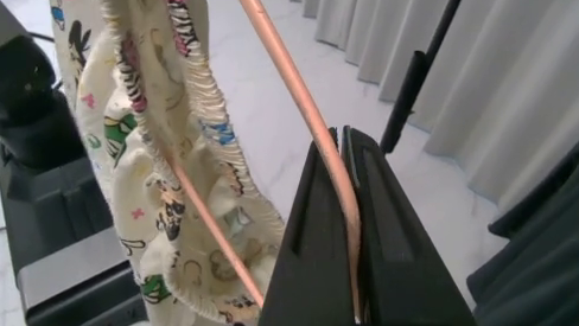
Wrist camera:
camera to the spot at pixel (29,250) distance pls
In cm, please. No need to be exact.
Close to 44cm.
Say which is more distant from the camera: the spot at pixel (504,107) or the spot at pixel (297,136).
The farther one is the spot at pixel (297,136).
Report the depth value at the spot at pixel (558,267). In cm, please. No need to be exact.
53cm or so.
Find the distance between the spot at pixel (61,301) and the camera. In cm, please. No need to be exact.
It's about 41cm away.
